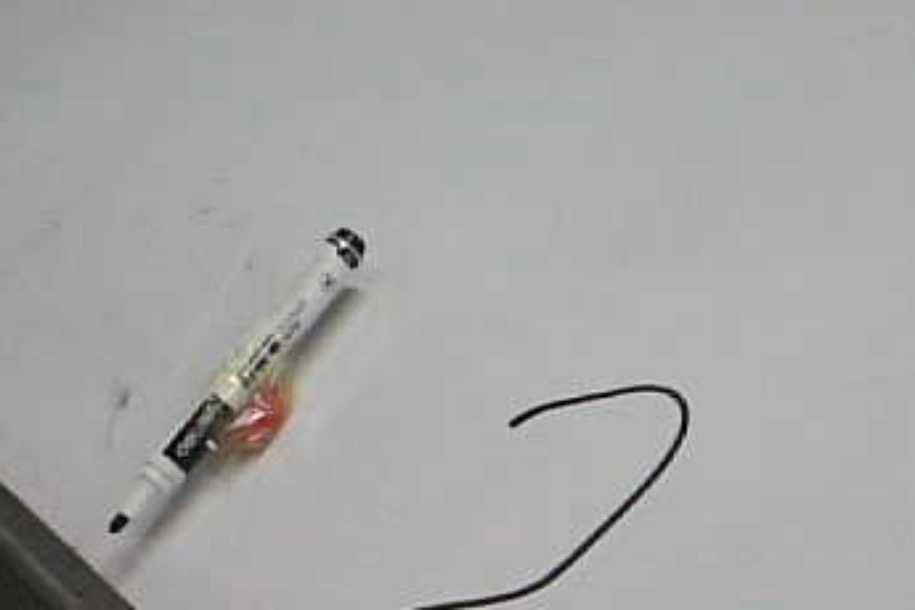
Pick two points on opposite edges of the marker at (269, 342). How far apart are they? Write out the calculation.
Physical size: about 13.5 cm
Edge pixels: (113, 531), (357, 237)
Apparent size = sqrt((357 - 113)^2 + (531 - 237)^2) = 382 px
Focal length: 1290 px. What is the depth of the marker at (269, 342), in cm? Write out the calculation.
Distance = focal length * physical size / apparent size = 1290 * 13.5 / 382 = 45.6 cm
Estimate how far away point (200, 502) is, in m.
0.455
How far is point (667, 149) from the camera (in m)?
0.448
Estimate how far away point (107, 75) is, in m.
0.670
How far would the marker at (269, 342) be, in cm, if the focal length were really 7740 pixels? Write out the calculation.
Distance = focal length * physical size / apparent size = 7740 * 13.5 / 382 = 273.5 cm
